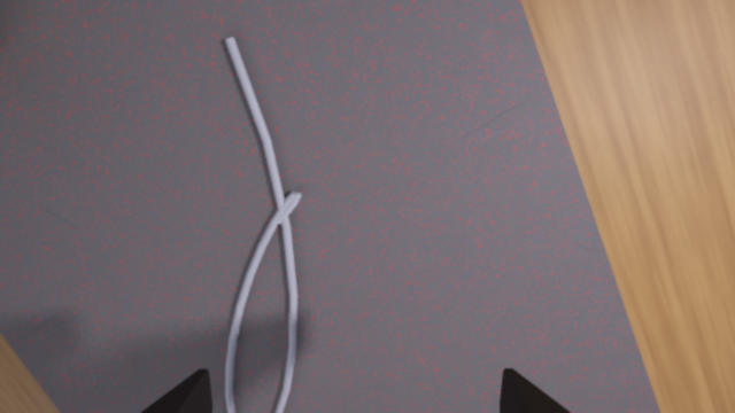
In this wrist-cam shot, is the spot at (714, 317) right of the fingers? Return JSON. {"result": true}
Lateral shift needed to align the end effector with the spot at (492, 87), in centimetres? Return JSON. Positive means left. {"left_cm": -6.4}
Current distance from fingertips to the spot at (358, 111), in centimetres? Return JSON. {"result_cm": 12.3}
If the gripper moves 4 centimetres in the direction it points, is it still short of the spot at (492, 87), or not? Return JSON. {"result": true}
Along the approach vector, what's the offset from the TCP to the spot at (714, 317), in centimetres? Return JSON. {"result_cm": 8.7}
